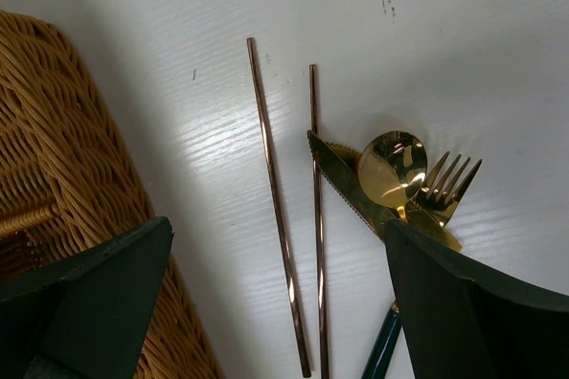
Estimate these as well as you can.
[request] If someone slid the teal handle seen at x=373, y=377 farther out on the gripper's same side, would it move left or right as seen by the camera?
[reply] right
[request] Which image direction, left or right, takes a centred tool toward the teal handle seen at x=373, y=377?
[reply] right
[request] Gripper's leading side when heading for the fork seen at x=437, y=199, camera view: left or right?
[reply] right
